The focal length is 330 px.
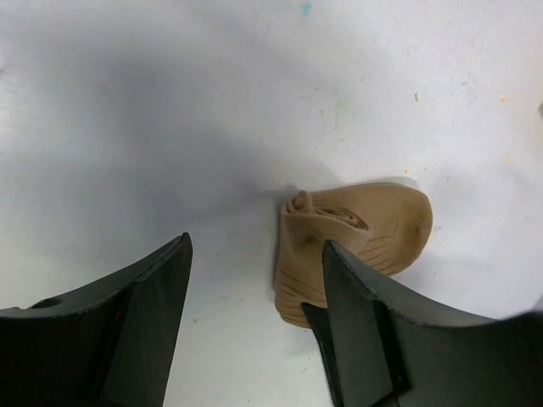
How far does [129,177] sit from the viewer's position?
155 mm

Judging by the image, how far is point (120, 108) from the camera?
140mm

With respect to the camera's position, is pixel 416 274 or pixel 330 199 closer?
pixel 330 199

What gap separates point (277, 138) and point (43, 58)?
109mm

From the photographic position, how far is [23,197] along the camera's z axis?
0.451 ft

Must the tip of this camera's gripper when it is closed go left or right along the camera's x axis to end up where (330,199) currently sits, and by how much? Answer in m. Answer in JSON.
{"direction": "right", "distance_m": 0.045}

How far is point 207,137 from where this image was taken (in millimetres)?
164

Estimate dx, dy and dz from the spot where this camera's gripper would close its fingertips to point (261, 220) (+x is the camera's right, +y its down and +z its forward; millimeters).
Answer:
(1, -9, 56)

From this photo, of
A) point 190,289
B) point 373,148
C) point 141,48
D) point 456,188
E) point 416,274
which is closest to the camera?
point 141,48

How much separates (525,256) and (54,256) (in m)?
0.568

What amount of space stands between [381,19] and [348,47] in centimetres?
2.5

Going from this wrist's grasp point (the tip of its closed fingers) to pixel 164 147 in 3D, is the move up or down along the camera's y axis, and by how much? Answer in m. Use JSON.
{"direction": "up", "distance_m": 0.045}

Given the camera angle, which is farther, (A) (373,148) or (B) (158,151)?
(A) (373,148)

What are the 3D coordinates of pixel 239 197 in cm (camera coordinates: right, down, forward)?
(-1.7, -0.5, 19.0)

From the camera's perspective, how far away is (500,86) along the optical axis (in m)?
0.261

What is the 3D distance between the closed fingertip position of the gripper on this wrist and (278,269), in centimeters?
6.6

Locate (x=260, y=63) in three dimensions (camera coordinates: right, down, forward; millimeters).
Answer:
(-5, -69, 160)

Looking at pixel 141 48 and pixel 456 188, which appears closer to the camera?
pixel 141 48

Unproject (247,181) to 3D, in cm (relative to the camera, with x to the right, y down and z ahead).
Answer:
(-1.3, -1.3, 18.7)

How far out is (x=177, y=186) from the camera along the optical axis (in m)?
0.168

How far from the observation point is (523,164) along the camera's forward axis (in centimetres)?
34.0

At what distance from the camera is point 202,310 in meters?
0.215

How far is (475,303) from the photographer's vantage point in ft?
1.502

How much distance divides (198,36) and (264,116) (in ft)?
0.163

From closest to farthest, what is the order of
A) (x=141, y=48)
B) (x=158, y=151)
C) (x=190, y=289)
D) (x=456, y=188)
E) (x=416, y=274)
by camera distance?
(x=141, y=48), (x=158, y=151), (x=190, y=289), (x=456, y=188), (x=416, y=274)

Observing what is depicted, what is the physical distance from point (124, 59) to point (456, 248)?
0.355m

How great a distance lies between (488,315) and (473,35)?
45.5 centimetres
